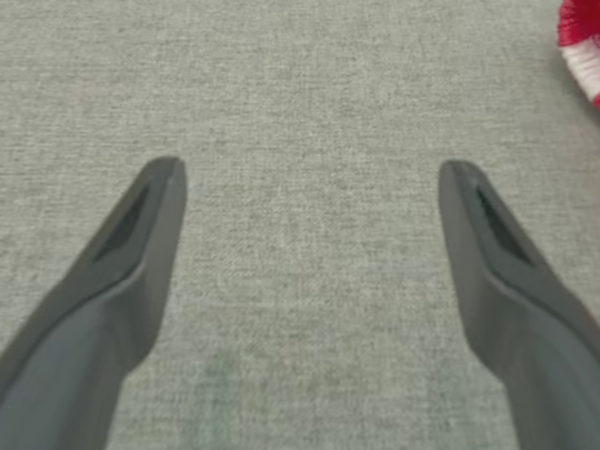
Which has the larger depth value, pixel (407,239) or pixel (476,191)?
pixel (407,239)
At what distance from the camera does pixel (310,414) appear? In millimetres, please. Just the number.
135
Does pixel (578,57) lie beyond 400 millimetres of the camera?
no
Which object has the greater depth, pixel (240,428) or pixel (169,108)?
pixel (169,108)
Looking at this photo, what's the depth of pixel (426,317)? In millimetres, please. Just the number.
147
